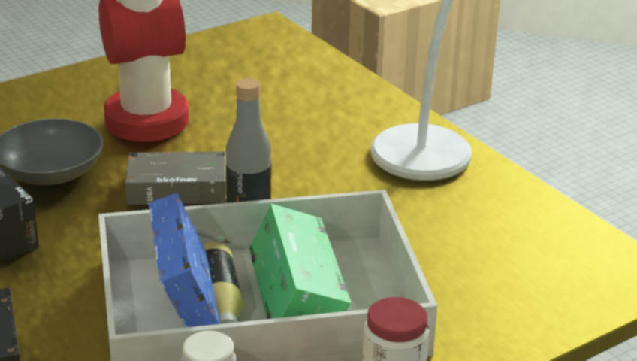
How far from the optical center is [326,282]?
1519 mm

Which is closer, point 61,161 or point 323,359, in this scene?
point 323,359

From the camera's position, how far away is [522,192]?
1.854m

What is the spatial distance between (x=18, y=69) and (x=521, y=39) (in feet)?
5.234

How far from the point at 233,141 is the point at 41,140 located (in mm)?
405

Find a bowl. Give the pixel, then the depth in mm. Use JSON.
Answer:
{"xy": [49, 150], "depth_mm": 1913}

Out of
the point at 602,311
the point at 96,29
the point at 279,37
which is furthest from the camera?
the point at 96,29

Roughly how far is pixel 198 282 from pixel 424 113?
567mm

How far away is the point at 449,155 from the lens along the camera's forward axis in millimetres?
1905

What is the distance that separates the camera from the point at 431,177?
186.6 centimetres

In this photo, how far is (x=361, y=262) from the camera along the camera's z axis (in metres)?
1.689

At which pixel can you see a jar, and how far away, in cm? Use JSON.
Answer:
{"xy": [396, 331], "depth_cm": 135.4}

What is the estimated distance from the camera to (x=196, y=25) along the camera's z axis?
13.691 feet

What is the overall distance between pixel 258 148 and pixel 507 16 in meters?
2.663

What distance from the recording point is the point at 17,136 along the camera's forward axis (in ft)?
6.236

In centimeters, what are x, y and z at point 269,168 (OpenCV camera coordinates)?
(-6.5, -1.5, 167.7)

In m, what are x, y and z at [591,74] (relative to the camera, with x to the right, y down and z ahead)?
(0.841, -0.327, 3.934)

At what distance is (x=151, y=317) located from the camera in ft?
5.186

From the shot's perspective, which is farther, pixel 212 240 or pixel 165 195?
pixel 165 195
